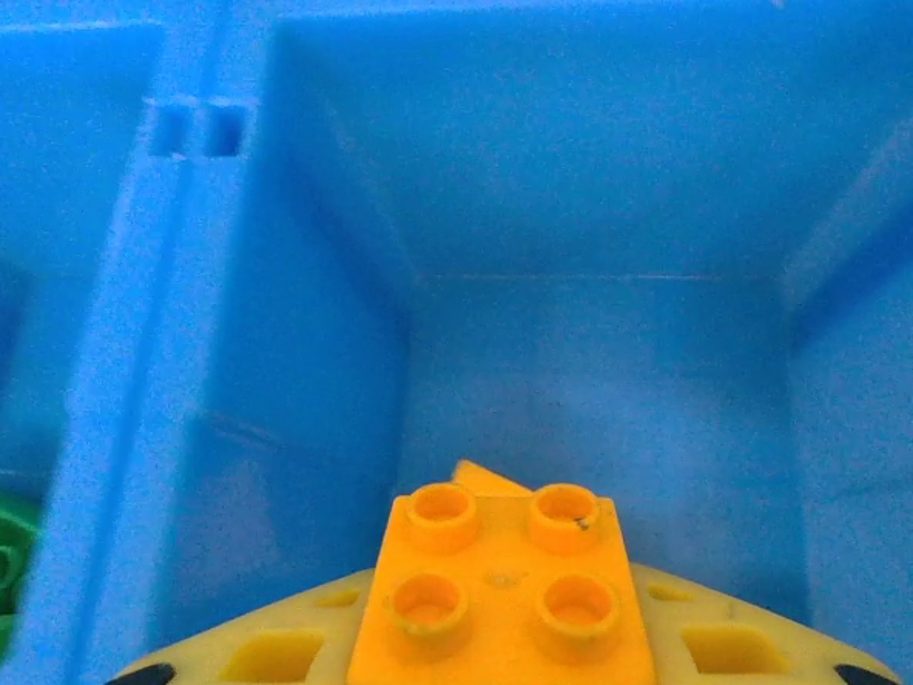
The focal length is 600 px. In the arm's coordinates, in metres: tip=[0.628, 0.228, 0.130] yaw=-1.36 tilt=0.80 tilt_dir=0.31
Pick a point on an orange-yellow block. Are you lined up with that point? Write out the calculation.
Orange-yellow block: pixel (501, 628)
Going straight down, the gripper lands at: (502, 599)
Gap right in the image ≈ 0.003 m
Gap up in the image ≈ -0.003 m
Image right, in the arm's axes = (cos(yaw), sin(yaw)) = (cos(-1.36), sin(-1.36)) = (0.209, -0.978)
Image up, in the arm's axes = (-sin(yaw), cos(yaw)) = (0.978, 0.209)
Move = gap right · image right + gap up · image up = 0.003 · (0.209, -0.978) + (-0.003) · (0.978, 0.209) = (-0.002, -0.004) m
Target = tip + move = (0.628, 0.228) + (-0.002, -0.004) = (0.626, 0.224) m
Distance to move = √((-0.002)² + (-0.004)²) = 0.004 m
Lined up (within 0.02 m)? 0.004 < 0.02, so yes
